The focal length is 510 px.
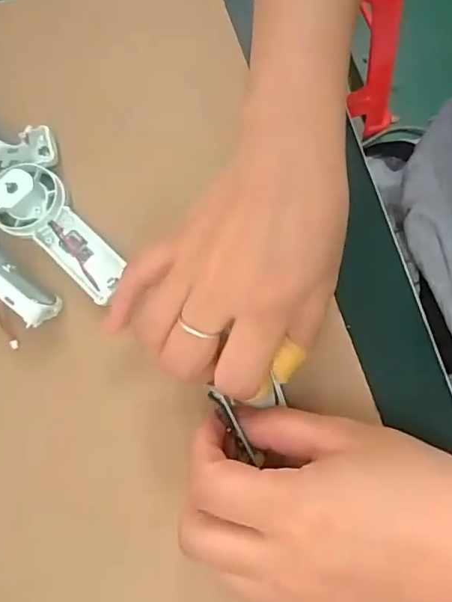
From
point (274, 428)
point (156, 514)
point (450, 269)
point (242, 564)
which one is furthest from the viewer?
point (450, 269)

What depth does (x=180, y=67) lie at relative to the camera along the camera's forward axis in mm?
301

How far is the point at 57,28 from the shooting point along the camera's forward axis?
1.014 ft

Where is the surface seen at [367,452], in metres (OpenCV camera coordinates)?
(0.056, 0.056, 0.206)

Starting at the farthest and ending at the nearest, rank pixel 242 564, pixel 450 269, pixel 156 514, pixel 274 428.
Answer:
pixel 450 269 → pixel 156 514 → pixel 274 428 → pixel 242 564

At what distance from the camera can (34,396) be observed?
274mm

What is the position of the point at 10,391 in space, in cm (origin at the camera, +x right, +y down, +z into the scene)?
(-10.7, 4.2, 27.5)

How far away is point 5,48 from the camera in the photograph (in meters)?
0.31

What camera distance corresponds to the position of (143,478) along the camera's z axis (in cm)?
25.7

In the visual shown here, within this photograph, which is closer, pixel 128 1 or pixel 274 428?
pixel 274 428

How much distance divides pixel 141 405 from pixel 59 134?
17.2 cm

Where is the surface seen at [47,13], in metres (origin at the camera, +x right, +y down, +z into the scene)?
(-0.116, -0.189, 0.312)

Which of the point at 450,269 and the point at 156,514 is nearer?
the point at 156,514

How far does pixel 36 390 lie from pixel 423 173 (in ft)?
0.88

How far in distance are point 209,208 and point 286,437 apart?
0.10m

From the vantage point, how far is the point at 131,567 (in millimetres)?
252

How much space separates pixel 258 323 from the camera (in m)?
0.21

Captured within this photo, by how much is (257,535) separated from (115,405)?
101 millimetres

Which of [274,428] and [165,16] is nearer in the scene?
[274,428]

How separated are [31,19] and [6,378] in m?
0.23

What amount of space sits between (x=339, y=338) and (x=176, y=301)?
93mm

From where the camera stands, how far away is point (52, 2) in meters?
0.31

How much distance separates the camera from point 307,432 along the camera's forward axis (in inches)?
8.69
